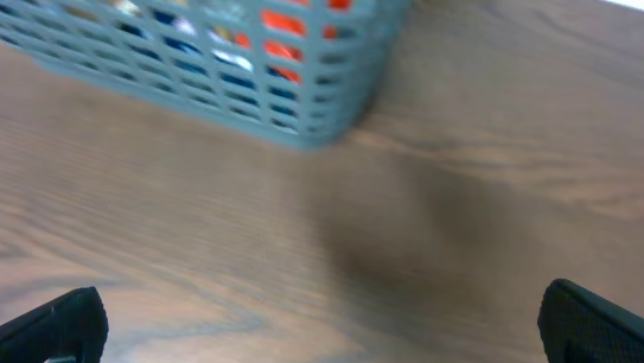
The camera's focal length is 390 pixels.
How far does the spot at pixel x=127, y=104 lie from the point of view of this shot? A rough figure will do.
37 cm
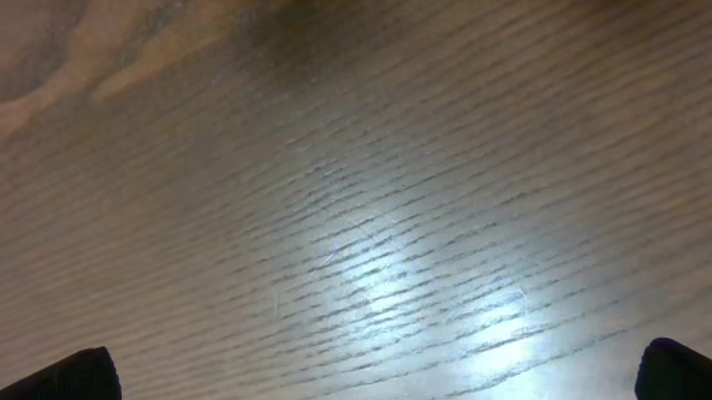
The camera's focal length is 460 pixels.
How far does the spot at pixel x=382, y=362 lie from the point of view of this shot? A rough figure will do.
19 cm
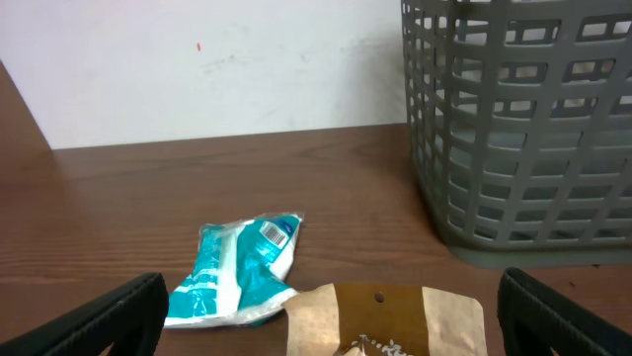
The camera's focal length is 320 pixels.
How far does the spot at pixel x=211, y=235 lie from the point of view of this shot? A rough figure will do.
31 cm
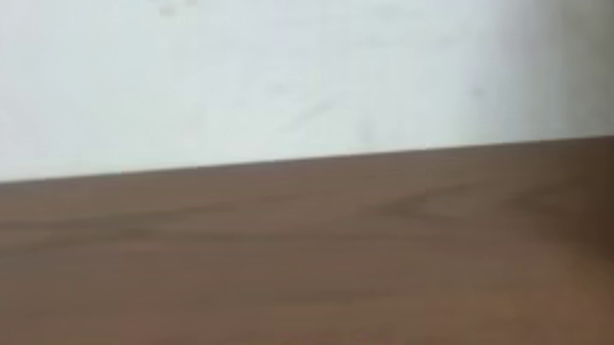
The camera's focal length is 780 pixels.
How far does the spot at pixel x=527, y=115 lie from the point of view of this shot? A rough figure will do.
60 cm
